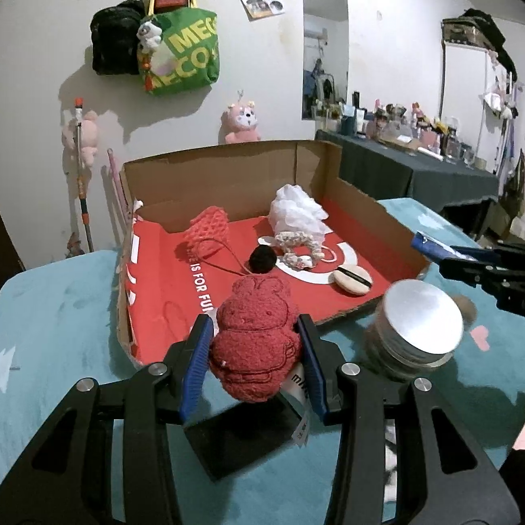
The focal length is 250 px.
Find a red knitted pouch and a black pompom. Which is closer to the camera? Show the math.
Red knitted pouch: at (210, 230), depth ≈ 34.0 cm
Black pompom: at (263, 260), depth ≈ 30.8 cm
Comparison: 30.8 < 34.0
Answer: black pompom
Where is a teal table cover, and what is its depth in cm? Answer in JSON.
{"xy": [53, 323], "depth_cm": 24.9}
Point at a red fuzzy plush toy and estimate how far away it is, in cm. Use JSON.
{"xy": [255, 339], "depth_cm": 9.7}
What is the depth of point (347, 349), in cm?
23.7
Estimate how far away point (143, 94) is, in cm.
84.3
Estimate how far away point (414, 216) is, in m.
0.481
